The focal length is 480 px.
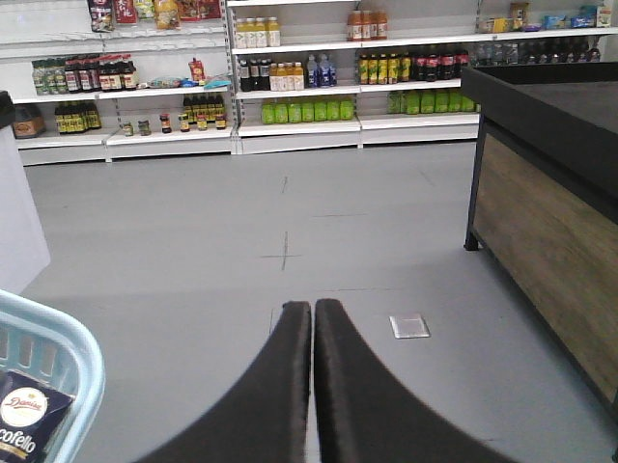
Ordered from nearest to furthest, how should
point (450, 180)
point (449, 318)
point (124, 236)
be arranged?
point (449, 318) → point (124, 236) → point (450, 180)

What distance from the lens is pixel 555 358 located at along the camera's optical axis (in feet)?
4.751

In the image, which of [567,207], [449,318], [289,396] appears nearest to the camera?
[289,396]

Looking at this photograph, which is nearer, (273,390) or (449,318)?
(273,390)

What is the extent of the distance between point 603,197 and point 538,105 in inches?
11.31

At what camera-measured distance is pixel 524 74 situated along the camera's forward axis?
180.1 centimetres

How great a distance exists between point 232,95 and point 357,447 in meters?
3.748

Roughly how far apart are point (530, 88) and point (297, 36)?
223.6 centimetres

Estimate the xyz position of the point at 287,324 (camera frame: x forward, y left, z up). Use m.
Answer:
(0.103, 0.004, -0.023)

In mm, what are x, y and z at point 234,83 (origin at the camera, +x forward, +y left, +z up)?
(3656, 560, 1017)

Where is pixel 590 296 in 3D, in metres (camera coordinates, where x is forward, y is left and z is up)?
(1.187, -0.697, -0.199)

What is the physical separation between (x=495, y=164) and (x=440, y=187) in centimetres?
105.2

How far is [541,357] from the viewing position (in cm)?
145.6

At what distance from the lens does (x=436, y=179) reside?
287.3cm

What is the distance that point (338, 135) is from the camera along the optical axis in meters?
3.490

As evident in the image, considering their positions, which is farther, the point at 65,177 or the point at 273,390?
the point at 65,177

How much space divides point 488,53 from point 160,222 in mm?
2662

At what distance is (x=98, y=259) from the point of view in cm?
216.6

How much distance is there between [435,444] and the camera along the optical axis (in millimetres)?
62

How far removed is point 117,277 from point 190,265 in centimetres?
30.0

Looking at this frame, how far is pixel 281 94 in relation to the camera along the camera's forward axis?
3.431 m

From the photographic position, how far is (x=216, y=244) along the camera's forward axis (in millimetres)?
2247
